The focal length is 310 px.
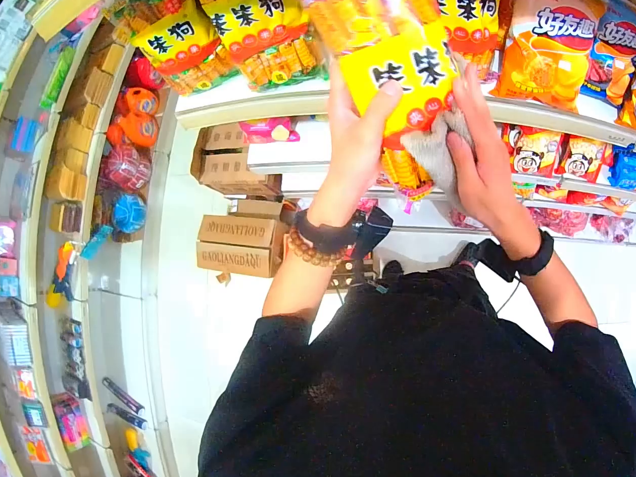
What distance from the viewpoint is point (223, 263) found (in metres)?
1.376

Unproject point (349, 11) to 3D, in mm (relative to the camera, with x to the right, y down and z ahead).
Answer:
(21, -183, 201)

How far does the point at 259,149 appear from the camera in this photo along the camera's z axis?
2.762 ft

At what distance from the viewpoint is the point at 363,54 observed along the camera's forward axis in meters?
0.228

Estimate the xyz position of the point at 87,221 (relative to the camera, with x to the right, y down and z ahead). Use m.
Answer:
(-1.214, -0.102, 1.304)

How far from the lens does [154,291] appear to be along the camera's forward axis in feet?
5.879

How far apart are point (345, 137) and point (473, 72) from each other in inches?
6.17

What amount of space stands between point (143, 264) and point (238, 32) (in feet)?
5.610

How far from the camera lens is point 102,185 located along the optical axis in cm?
152.5

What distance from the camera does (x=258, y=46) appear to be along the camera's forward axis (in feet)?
1.236

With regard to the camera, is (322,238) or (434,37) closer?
(434,37)

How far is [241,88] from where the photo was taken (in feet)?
1.552

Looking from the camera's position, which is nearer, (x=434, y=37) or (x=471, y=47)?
(x=434, y=37)

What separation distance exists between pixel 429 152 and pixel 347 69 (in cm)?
10.6

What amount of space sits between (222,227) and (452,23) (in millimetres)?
1237

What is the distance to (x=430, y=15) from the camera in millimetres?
217

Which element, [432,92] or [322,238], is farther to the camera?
[322,238]

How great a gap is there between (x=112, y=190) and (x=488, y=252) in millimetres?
1911

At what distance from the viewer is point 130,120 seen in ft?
4.742

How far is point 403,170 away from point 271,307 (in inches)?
9.56

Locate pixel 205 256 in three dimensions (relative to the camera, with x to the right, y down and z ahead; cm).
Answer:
(-52.1, 8.1, 137.2)
